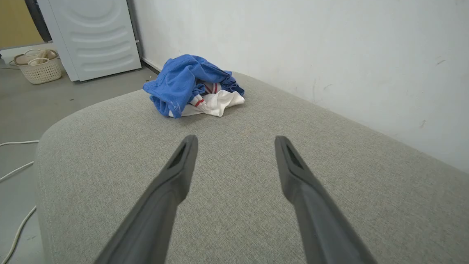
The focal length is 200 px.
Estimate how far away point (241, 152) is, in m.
0.291
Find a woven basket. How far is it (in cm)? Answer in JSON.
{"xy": [40, 68], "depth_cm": 134.1}
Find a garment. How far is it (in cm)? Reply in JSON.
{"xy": [177, 86], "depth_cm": 34.4}
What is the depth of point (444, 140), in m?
0.394
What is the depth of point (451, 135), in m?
0.382
